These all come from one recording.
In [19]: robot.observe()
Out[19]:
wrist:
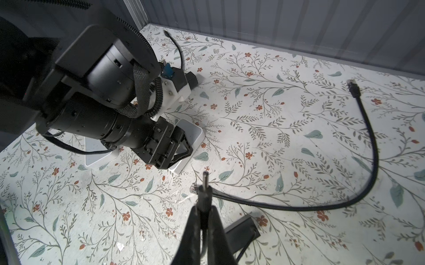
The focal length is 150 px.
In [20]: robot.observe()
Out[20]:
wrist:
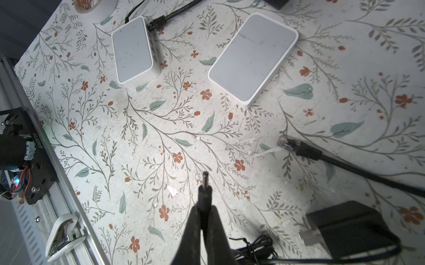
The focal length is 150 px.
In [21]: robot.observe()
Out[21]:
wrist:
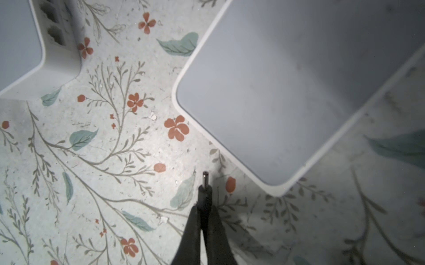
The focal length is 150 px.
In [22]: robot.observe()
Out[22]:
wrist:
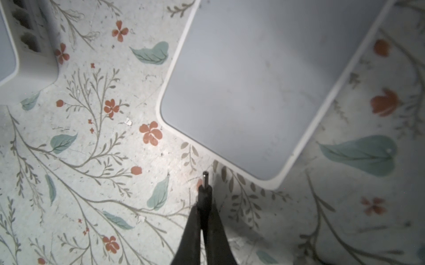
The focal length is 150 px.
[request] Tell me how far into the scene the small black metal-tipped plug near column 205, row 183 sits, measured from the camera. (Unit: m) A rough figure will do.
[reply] 0.09
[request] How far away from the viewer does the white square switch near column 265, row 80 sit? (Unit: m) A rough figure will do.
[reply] 0.08
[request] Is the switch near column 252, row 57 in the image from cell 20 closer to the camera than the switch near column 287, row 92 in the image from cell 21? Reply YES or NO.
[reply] NO.
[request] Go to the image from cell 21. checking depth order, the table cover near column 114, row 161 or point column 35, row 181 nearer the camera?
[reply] table cover near column 114, row 161
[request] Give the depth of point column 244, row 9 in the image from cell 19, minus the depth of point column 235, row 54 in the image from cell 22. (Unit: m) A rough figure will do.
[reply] 0.35
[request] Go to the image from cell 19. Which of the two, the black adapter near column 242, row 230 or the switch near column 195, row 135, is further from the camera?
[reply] switch
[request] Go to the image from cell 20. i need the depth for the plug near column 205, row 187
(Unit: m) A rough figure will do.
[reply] 0.08
